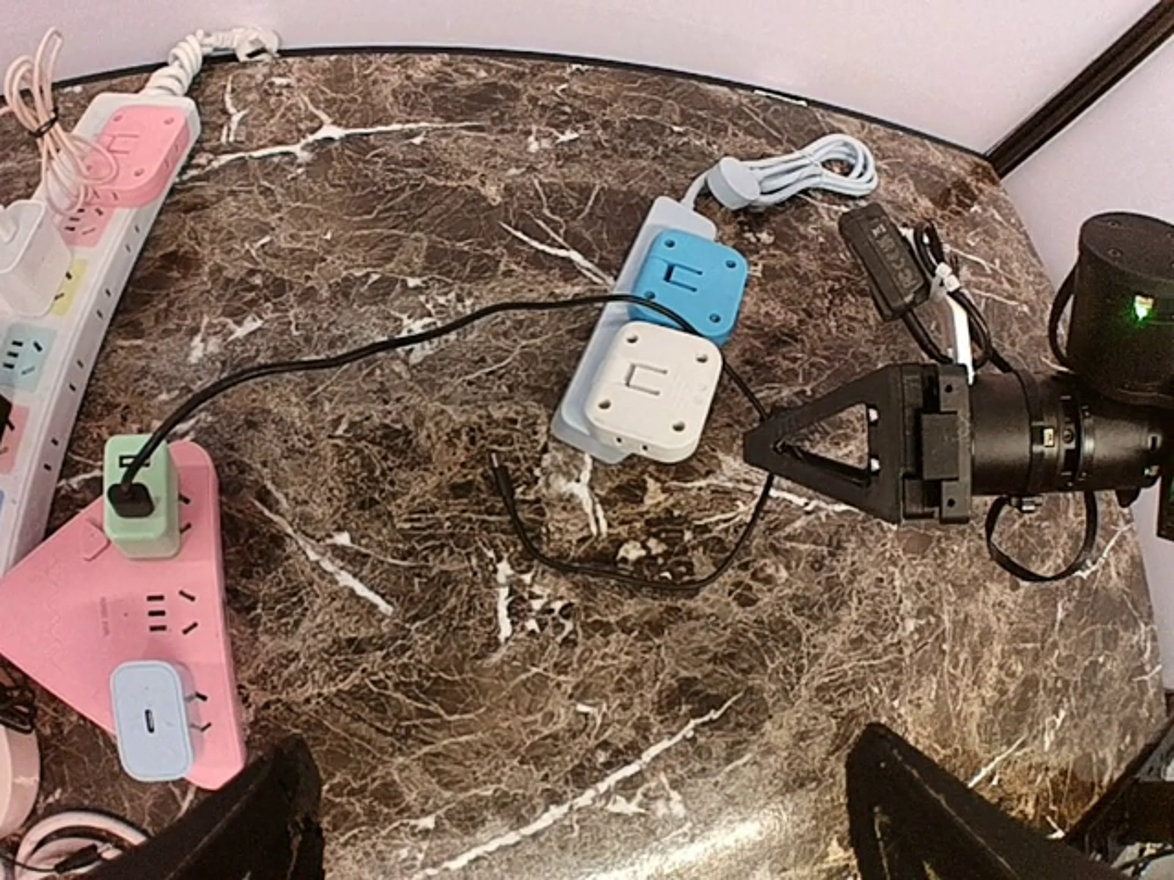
<question>In a horizontally flipped copy of this photo, which side of the pink socket strip would the blue plug be on: right or left?</question>
<answer>left</answer>
<question>Suppose an object were set at the exact midpoint of the pink socket strip and the blue plug. Would it show up left of the pink socket strip in the image?</question>
<answer>no</answer>
<question>Would a stick that only spans the distance from the camera to the pink socket strip be long enough to touch the blue plug from the camera?</question>
<answer>no</answer>
<question>Suppose the blue plug and the pink socket strip traded spots. Would the blue plug then be nearer the camera than the pink socket strip?</question>
<answer>yes</answer>
